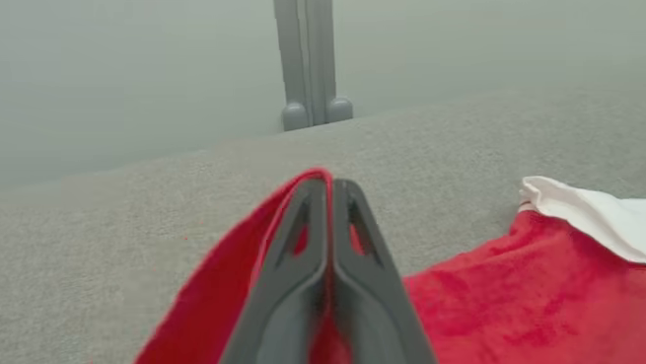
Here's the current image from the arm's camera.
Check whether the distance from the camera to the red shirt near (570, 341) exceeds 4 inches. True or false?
true
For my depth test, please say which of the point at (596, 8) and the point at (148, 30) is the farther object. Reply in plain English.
The point at (596, 8) is more distant.
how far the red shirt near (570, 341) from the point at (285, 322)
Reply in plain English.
The distance is about 8.0 inches.
